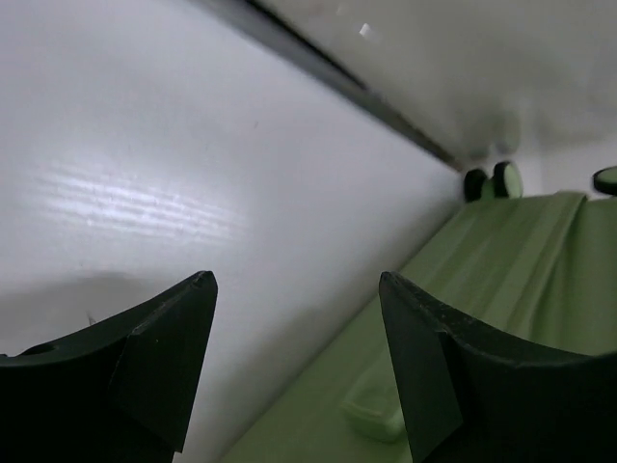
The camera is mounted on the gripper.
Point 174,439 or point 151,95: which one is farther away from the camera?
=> It's point 151,95.
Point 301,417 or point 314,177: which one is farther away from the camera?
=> It's point 314,177.
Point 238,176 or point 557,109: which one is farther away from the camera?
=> It's point 557,109.
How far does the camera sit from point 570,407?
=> Maybe 4.4 cm.
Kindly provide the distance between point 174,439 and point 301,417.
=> Straight line: 12.5 cm.
